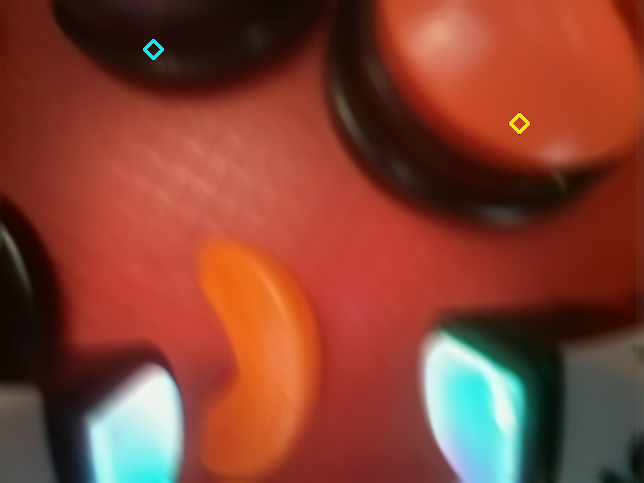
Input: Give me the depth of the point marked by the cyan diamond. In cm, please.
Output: 8.0
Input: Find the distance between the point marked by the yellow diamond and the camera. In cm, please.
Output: 6.4
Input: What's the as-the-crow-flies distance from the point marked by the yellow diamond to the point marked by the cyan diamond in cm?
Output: 8.7
